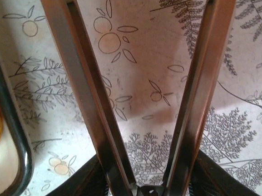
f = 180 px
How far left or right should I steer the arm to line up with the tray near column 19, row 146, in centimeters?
Should be 7.2 centimeters left.
